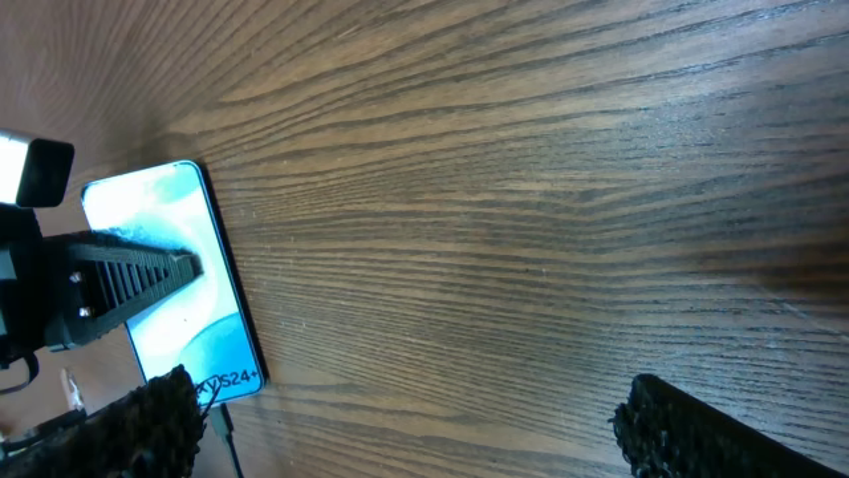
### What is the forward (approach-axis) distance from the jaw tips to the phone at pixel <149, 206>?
7.4in

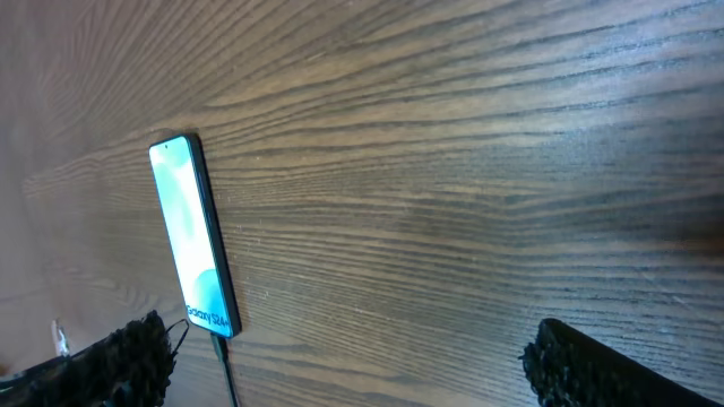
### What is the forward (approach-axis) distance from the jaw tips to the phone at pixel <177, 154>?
7.4in

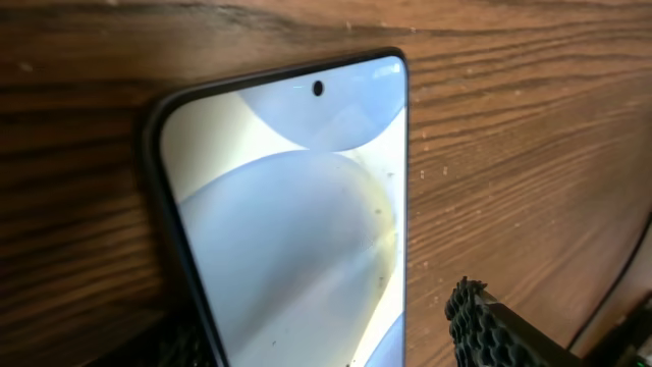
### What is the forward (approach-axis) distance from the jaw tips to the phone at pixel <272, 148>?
0.3in

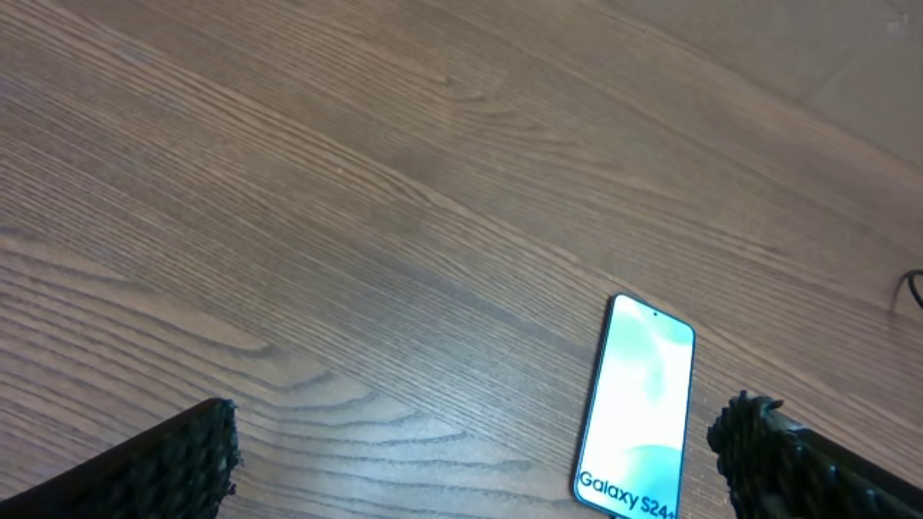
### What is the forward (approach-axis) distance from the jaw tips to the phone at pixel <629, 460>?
6.0in

